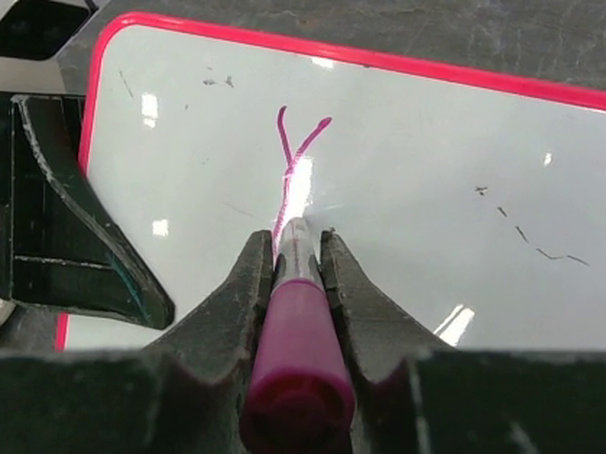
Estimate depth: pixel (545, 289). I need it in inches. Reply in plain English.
The z-distance from the camera to pixel (545, 289) is 7.4 inches.

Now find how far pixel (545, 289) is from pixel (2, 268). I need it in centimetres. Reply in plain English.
distance from pixel (2, 268) to pixel (545, 289) is roughly 23.9 centimetres

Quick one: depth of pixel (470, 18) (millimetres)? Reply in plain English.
Pixel (470, 18) lies at roughly 446 millimetres from the camera.

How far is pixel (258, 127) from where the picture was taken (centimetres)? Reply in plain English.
Pixel (258, 127) sits 22.9 centimetres from the camera.

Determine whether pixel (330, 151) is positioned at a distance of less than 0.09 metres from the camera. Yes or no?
No.

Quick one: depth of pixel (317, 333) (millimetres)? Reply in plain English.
Pixel (317, 333) lies at roughly 84 millimetres from the camera.

